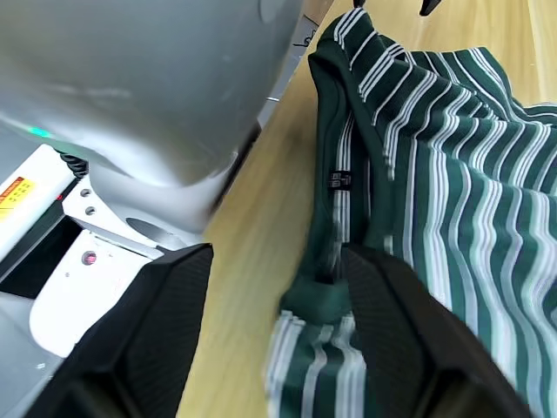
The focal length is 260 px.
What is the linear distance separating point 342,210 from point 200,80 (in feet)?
0.375

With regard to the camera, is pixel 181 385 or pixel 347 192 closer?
pixel 181 385

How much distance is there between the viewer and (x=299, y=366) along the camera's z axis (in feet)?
0.443

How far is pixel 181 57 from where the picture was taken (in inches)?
2.92

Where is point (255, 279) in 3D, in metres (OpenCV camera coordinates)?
(-0.014, 0.031, 0.153)

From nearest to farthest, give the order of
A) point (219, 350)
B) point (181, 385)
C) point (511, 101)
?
point (181, 385) < point (219, 350) < point (511, 101)

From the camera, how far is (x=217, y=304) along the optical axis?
0.144 m

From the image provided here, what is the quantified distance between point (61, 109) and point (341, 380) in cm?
15.6

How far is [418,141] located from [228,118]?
6.14 inches

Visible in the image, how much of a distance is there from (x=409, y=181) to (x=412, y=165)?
0.57 inches

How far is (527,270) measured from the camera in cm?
17.2

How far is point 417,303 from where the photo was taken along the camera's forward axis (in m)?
0.061

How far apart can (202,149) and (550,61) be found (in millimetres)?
446

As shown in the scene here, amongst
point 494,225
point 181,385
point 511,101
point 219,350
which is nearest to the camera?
point 181,385

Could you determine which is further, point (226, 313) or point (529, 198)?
point (529, 198)

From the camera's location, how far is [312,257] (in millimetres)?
159

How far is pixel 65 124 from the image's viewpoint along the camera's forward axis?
0.265ft

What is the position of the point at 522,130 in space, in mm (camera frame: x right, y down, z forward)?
(196, -76, 211)

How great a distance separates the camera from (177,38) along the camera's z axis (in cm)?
7.1

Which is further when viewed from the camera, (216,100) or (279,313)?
(279,313)

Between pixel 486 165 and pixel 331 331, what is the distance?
0.174 meters

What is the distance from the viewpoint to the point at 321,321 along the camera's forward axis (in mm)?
144

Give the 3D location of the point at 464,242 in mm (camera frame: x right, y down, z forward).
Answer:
(122, 12, 174)
